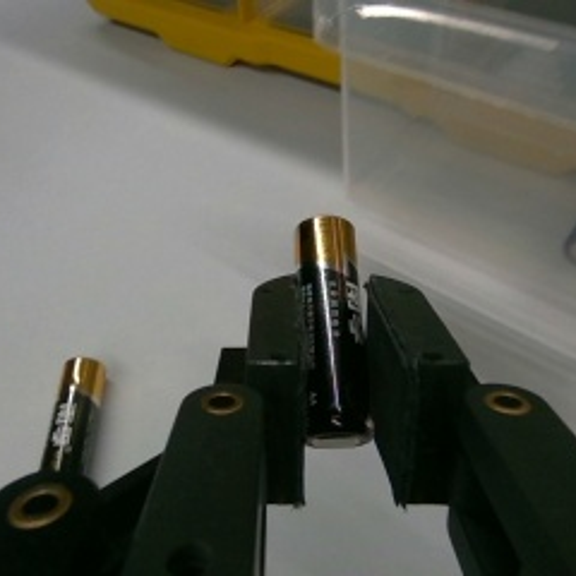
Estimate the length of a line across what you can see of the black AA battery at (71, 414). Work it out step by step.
True size ≈ 1.3 cm
Endpoints: (54, 411), (94, 419)
Size in pixels = sqrt((94 - 54)^2 + (419 - 411)^2) = 41 px
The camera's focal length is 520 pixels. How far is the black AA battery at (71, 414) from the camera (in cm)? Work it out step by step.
Distance = focal length * true size / size in pixels = 520 * 1.3 / 41 = 16.5 cm
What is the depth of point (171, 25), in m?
0.308
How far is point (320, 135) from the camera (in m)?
0.257
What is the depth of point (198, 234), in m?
0.223
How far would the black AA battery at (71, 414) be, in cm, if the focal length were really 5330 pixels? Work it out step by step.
Distance = focal length * true size / size in pixels = 5330 * 1.3 / 41 = 169.0 cm
